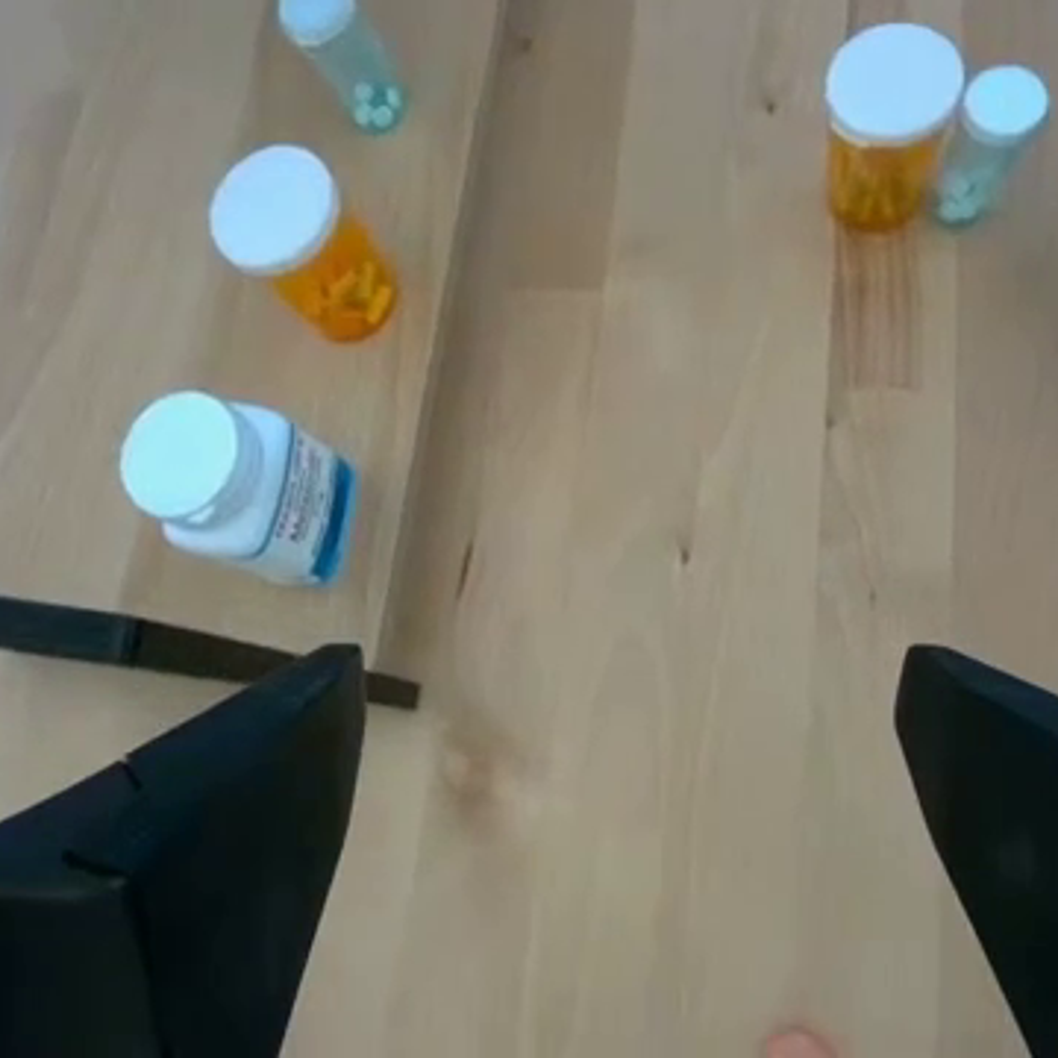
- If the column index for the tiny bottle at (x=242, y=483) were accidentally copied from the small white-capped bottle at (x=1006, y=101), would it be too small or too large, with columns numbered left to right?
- Too large
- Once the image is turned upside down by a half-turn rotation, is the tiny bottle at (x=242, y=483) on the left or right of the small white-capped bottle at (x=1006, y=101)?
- Right
